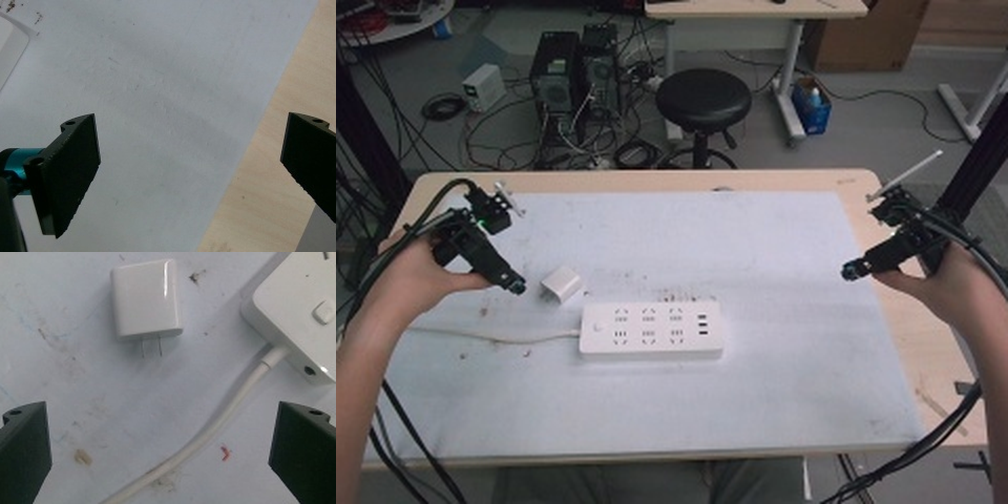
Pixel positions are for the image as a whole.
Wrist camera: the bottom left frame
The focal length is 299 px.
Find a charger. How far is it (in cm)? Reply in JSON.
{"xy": [147, 297], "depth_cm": 20.0}
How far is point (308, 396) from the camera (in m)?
0.221
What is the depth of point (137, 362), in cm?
23.2
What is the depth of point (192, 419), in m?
0.230
